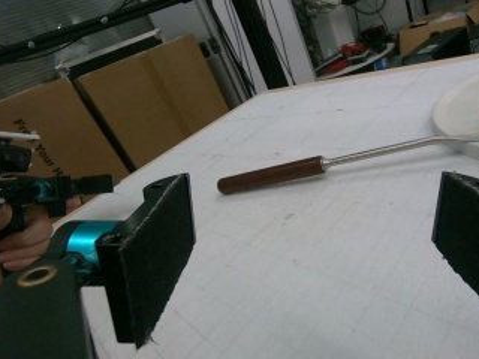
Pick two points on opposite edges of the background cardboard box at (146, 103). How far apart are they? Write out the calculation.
Actual size ~ 75.2 cm
Edges: (102, 126), (210, 72)
Apparent size = sqrt((210 - 102)**2 + (126 - 72)**2) = 121 px
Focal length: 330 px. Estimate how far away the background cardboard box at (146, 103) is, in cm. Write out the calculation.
Distance from the camera = focal length * actual size / apparent size = 330 * 75.2 / 121 = 205.1 cm
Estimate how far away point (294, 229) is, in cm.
25.6
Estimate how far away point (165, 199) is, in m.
0.082
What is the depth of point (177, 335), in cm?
20.7
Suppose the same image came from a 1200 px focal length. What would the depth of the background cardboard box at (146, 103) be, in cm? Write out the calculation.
Distance from the camera = focal length * actual size / apparent size = 1200 * 75.2 / 121 = 745.8 cm
